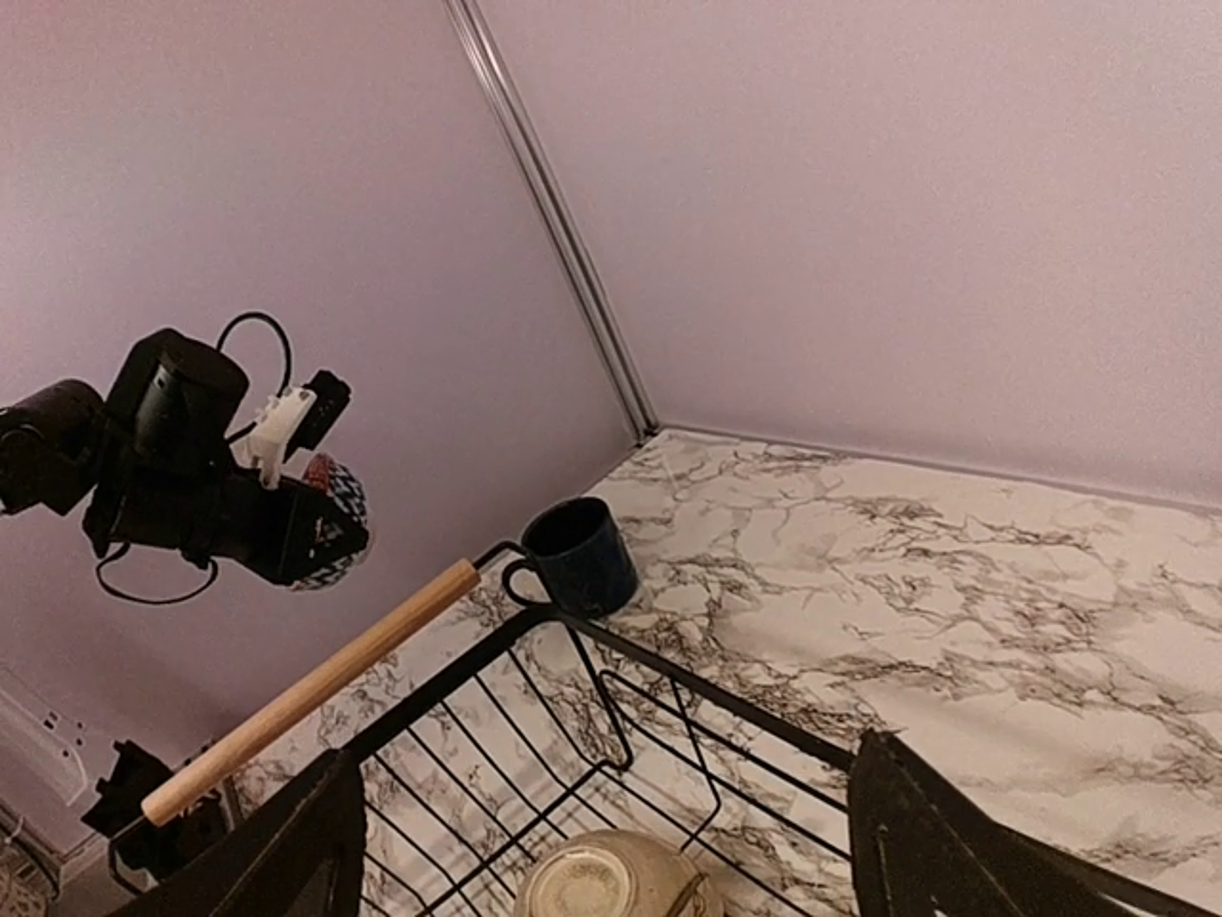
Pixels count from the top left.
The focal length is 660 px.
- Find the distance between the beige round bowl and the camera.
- 11.2 inches.
